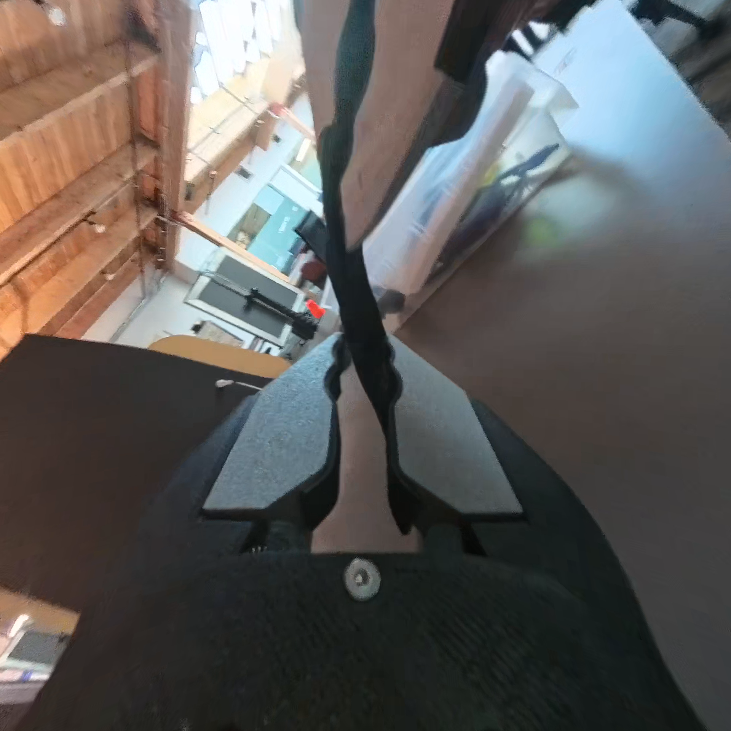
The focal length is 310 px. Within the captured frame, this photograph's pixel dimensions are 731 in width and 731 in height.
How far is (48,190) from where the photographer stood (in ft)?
11.40

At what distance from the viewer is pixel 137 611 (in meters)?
0.05

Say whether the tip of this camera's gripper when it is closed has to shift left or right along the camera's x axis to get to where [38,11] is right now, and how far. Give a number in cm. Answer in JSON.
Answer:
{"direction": "left", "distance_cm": 262.4}

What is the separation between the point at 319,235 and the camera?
9.269 ft

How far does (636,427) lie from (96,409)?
1.804 ft

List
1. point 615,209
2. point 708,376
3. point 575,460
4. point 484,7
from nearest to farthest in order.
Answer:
point 484,7, point 708,376, point 575,460, point 615,209

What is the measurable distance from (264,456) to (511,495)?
0.189 ft

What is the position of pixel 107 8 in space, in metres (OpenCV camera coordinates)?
(-2.511, -3.466, 2.981)

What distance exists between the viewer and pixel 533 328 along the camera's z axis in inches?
8.63

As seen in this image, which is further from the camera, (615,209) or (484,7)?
(615,209)

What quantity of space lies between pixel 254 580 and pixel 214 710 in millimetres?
14

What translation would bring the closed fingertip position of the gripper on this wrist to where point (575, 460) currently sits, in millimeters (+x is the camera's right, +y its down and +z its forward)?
(106, 62, 1)

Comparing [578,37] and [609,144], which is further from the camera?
[578,37]

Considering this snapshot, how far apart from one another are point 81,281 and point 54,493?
225.60 inches

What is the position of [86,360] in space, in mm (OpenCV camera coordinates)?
(-415, -8, 456)

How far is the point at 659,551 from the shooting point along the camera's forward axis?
115 mm

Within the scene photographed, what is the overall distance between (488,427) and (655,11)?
92.02 inches

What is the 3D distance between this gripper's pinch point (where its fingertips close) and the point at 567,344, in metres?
0.13

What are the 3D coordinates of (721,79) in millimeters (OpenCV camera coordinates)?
(1237, -996, 1066)

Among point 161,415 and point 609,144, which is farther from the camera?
point 161,415

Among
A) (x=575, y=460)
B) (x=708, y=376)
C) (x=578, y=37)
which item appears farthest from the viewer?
(x=578, y=37)

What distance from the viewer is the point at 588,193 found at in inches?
9.39

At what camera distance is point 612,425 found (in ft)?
0.49

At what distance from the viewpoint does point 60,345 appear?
1.575 ft

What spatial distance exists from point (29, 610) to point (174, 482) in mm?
403

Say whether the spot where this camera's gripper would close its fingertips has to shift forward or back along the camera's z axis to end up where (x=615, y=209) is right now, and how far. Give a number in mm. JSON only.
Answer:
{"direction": "forward", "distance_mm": 57}

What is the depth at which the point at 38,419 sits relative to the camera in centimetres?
40.2
